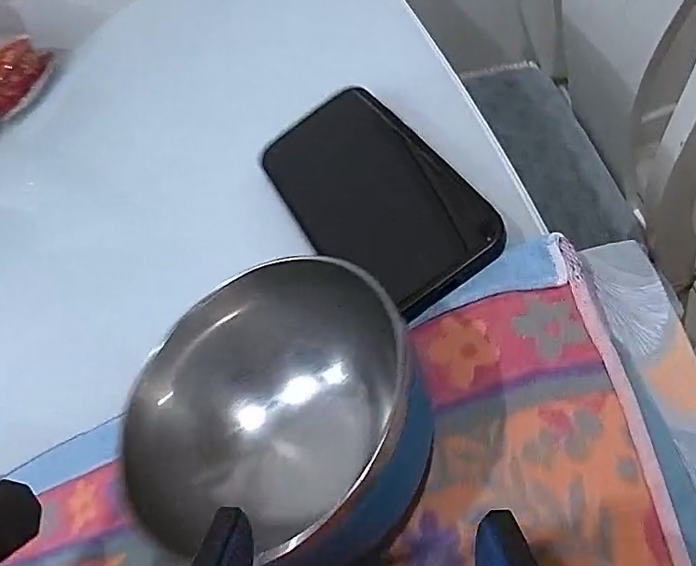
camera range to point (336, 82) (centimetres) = 37.0
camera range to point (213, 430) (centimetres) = 22.1
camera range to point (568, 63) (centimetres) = 62.8
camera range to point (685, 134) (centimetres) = 38.2
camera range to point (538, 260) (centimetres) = 23.4
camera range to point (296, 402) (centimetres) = 22.0
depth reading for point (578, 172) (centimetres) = 62.2
